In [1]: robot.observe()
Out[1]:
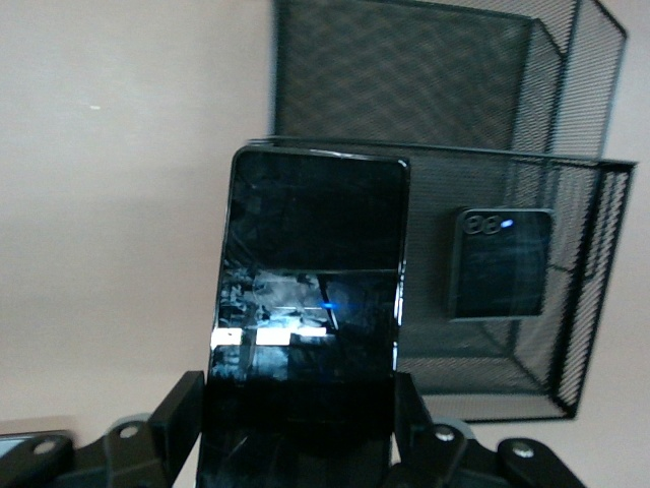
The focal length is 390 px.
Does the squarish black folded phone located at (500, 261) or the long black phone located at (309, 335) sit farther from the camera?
The squarish black folded phone

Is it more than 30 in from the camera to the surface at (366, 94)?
Nope

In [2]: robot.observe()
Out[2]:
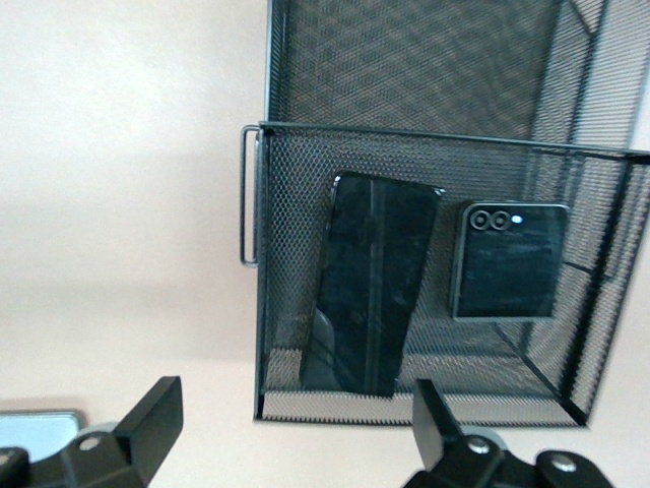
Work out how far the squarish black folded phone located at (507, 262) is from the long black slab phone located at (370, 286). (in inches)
3.6 in

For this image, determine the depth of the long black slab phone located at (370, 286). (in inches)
10.3 in

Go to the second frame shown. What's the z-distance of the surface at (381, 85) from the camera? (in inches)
14.2 in

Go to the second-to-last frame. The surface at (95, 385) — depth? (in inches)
16.4 in

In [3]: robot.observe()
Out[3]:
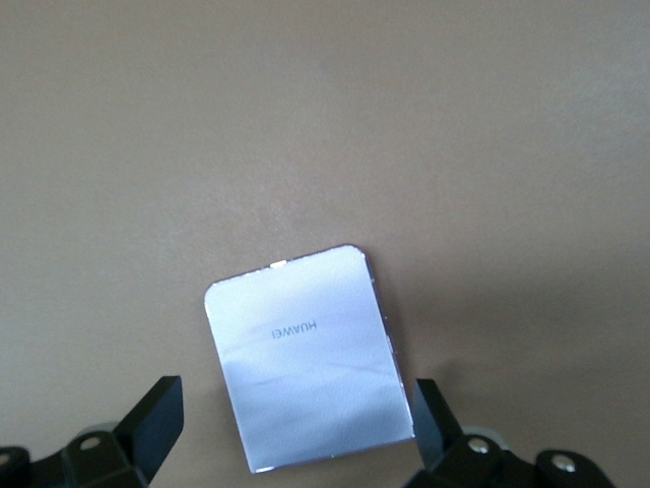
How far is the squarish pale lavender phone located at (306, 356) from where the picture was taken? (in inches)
6.7 in

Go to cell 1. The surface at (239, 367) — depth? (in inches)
6.1 in

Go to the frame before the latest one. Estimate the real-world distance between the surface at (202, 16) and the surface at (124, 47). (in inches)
2.9 in

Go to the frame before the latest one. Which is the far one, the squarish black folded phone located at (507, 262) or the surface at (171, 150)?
The surface at (171, 150)

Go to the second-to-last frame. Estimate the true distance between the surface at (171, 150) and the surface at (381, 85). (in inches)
8.1 in

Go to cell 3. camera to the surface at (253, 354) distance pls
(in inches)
6.8 in

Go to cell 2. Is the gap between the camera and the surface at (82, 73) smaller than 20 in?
Yep

